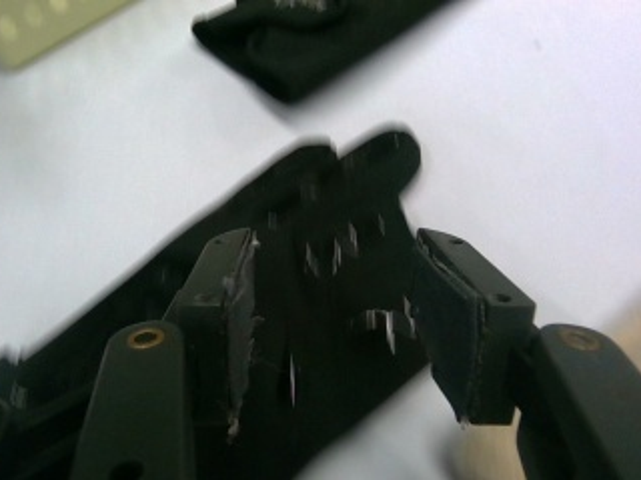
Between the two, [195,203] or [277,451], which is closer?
[277,451]

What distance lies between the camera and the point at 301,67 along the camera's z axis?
0.211m

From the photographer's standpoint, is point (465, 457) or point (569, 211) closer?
point (465, 457)

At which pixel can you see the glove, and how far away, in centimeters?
(345, 189), 18.0 centimeters

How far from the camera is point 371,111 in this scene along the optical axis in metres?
0.209

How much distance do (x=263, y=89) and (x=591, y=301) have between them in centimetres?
17.0

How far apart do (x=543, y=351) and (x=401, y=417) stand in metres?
0.083

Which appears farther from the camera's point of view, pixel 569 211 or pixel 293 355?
pixel 569 211

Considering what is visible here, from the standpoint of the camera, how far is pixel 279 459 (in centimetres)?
11.5

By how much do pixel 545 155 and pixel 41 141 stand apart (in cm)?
23.7

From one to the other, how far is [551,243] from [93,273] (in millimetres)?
181

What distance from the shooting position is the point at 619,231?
6.88 inches

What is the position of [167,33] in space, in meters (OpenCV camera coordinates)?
(-0.088, -0.119, 0.244)

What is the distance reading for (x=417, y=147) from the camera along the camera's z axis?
7.59 inches

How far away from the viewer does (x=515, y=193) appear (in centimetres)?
18.4

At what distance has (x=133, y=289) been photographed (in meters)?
0.161

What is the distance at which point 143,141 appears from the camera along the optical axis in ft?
0.670

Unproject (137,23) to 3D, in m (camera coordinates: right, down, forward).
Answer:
(-0.108, -0.129, 0.250)
